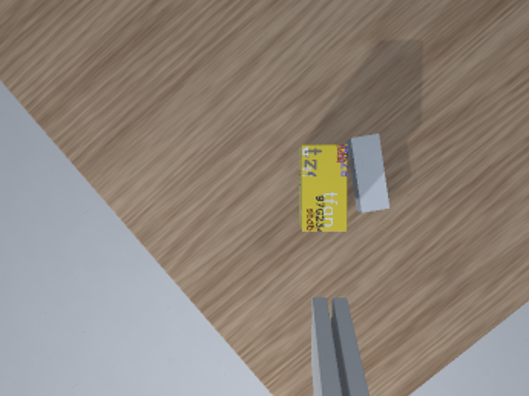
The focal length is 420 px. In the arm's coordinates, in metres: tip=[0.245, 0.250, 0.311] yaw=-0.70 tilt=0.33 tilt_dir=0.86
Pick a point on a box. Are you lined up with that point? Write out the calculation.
Box: pixel (322, 186)
Going straight down, the gripper lands at: (293, 207)
Error right in the image ≈ 0.023 m
Error up in the image ≈ 0.024 m
Image right, in the arm's axes = (cos(yaw), sin(yaw)) = (cos(-0.70), sin(-0.70)) = (0.765, -0.644)
Image up, in the arm's axes = (-sin(yaw), cos(yaw)) = (0.644, 0.765)
Move = error right · image right + error up · image up = 0.023 · (0.765, -0.644) + 0.024 · (0.644, 0.765) = (0.033, 0.004) m
Goal = tip + move = (0.245, 0.250) + (0.033, 0.004) = (0.278, 0.254) m
Length of the move = √(0.033² + 0.004²) = 0.033 m
Lined up (within 0.02 m)? 0.033 ≥ 0.02, so no
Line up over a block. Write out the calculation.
Block: pixel (368, 174)
Going straight down, the gripper lands at: (293, 207)
Error right in the image ≈ 0.073 m
Error up in the image ≈ 0.034 m
Image right, in the arm's axes = (cos(yaw), sin(yaw)) = (cos(-0.70), sin(-0.70)) = (0.765, -0.644)
Image up, in the arm's axes = (-sin(yaw), cos(yaw)) = (0.644, 0.765)
Move = error right · image right + error up · image up = 0.073 · (0.765, -0.644) + 0.034 · (0.644, 0.765) = (0.078, -0.021) m
Goal = tip + move = (0.245, 0.250) + (0.078, -0.021) = (0.323, 0.229) m
Length of the move = √(0.078² + (-0.021)²) = 0.081 m
Already lined up (within 0.02 m)? 0.081 ≥ 0.02, so no
